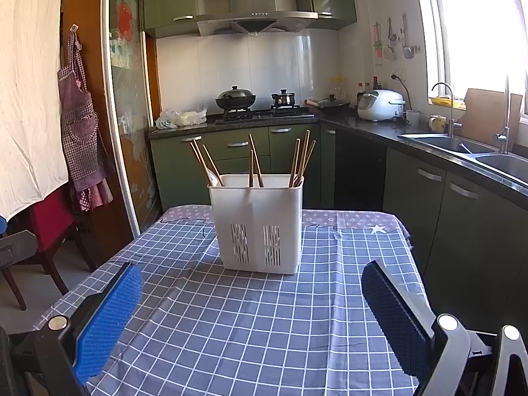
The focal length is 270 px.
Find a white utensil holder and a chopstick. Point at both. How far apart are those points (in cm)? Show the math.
White utensil holder: pixel (256, 221), depth: about 41.1 cm
Chopstick: pixel (291, 182), depth: about 39.8 cm
Gap in the image plane: about 7.8 cm
Depth gap = 41.1 - 39.8 = 1.3 cm
Distance = sqrt(gap in the image plane^2 + depth gap^2) = sqrt(7.8^2 + 1.3^2) = 7.9 cm
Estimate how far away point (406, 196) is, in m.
1.007
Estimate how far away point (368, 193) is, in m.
1.369
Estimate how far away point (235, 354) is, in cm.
29.3
